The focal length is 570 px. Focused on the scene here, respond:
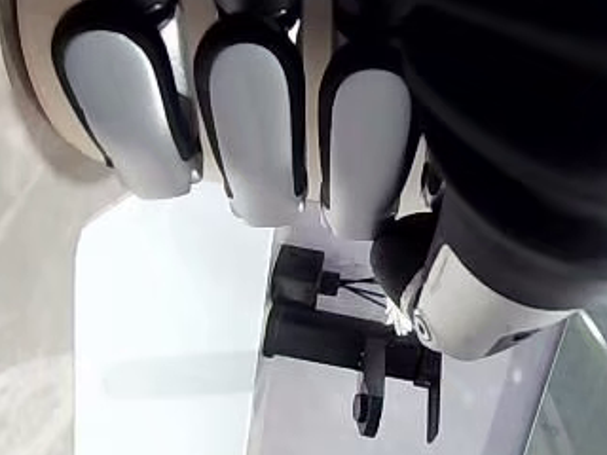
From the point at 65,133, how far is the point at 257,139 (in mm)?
70

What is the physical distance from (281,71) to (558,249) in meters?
0.05

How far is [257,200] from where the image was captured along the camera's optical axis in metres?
0.11

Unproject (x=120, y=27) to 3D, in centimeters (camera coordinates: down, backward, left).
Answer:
(-2.9, -8.5, 2.6)

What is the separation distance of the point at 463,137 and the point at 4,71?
100mm

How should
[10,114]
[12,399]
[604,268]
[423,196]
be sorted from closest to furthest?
[604,268] → [423,196] → [10,114] → [12,399]

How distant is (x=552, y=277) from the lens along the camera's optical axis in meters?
0.07

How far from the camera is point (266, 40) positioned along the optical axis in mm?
85

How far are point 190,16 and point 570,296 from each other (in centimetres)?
7.4

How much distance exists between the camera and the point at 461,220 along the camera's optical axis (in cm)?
7.6

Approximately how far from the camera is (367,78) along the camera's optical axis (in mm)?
84

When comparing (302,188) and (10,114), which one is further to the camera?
(10,114)

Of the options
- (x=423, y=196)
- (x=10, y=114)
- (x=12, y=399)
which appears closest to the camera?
(x=423, y=196)

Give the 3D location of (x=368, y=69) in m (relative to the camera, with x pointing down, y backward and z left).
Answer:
(-0.023, -0.083, -0.010)

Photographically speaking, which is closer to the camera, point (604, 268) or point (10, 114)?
point (604, 268)

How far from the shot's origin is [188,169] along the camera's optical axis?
10.8 cm

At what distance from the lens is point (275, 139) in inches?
3.80

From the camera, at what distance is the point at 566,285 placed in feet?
0.24

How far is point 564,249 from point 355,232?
0.05 m

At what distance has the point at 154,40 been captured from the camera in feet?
0.29

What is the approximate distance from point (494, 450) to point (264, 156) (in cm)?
66.2

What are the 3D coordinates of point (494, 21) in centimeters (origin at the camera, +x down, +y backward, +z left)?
(-2.2, -6.1, -2.1)
